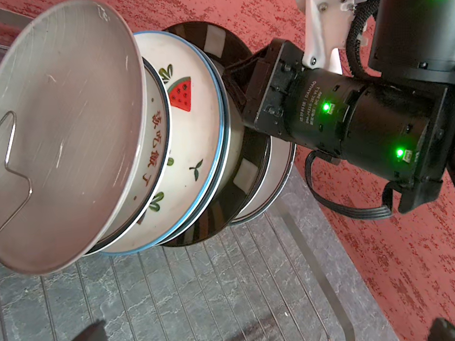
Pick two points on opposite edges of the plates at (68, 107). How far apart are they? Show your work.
Actual size ≈ 19.6 cm
Edge pixels: (14, 270), (103, 4)
Size in the image = √((103 - 14)² + (270 - 4)²) = 280 px
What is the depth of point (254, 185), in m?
0.30
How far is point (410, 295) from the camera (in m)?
0.70
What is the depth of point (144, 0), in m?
0.50
